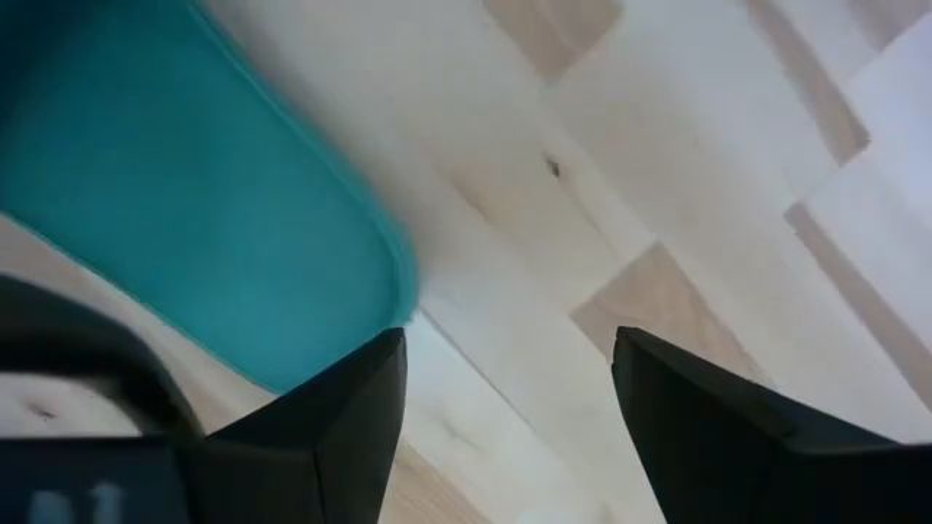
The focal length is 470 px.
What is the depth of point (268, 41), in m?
0.169
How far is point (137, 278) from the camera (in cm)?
18.5
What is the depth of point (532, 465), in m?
0.207
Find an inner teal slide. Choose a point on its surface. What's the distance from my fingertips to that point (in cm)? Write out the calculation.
Where the fingertips would meet: at (513, 348), depth ≈ 11.0 cm
Inner teal slide: at (192, 191), depth ≈ 17.9 cm
Ahead = object depth − fingertip depth = 17.9 − 11.0 = 6.9 cm
Right of the fingertips ≈ -11.6 cm
Down from the fingertips ≈ -4.8 cm
Total distance = √(ahead² + right² + down²) = √(6.9² + (-11.6)² + (-4.8)²) = 14.3 cm
